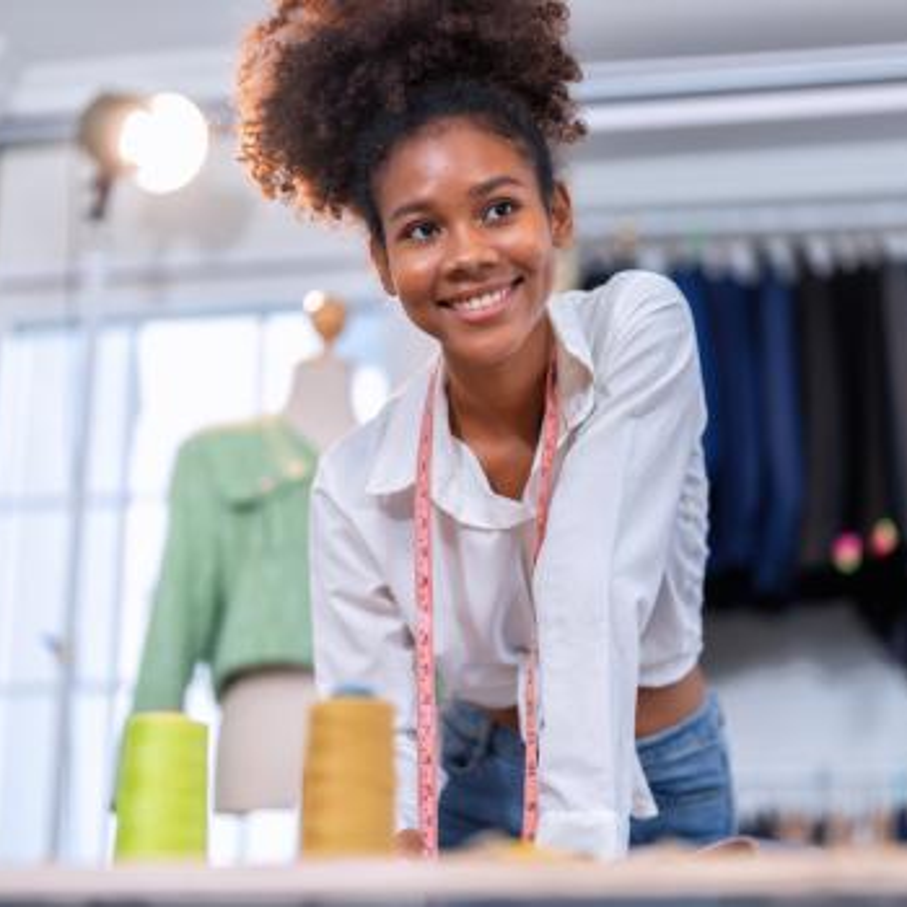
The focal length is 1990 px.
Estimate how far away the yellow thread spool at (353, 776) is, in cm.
115.0
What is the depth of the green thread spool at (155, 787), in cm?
129.0
